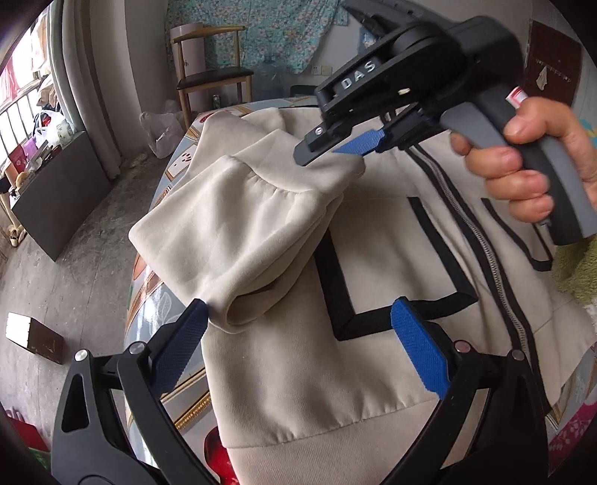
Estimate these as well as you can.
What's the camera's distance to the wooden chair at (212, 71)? The camera is separated from the wooden chair at (212, 71) by 1020 mm.
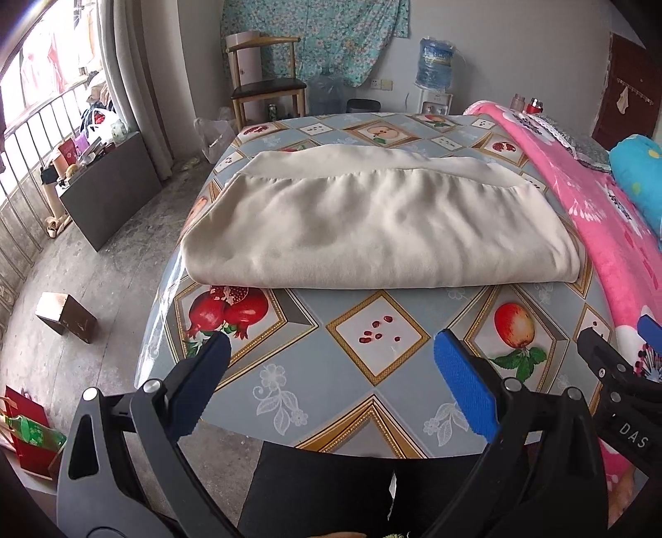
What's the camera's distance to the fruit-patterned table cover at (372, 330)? The camera is separated from the fruit-patterned table cover at (372, 330) by 216 mm.
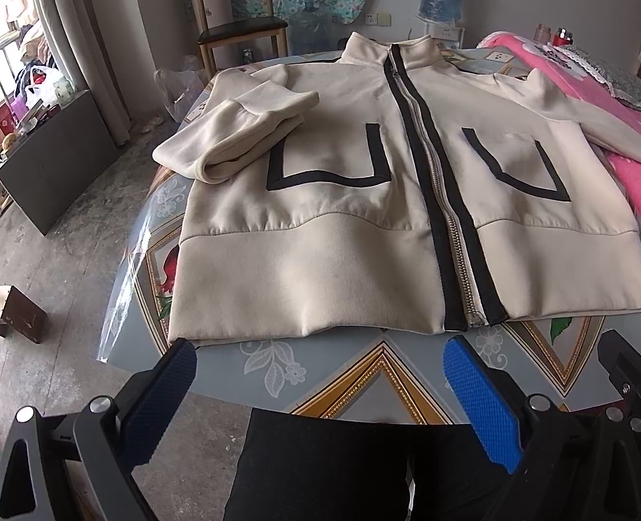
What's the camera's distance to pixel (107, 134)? The camera is separated from pixel (107, 134) by 1107 mm.
